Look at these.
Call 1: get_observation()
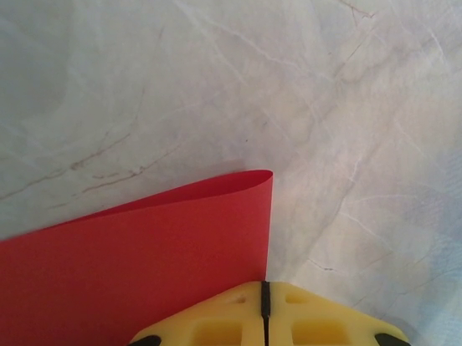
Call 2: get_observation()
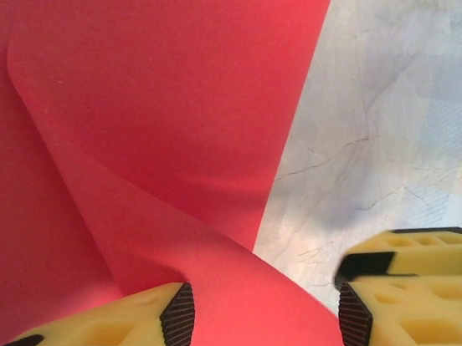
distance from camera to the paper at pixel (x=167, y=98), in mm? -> 93 millimeters
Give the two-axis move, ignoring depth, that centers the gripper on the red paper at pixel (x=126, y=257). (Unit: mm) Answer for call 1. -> 27 millimeters left; 30 millimeters up
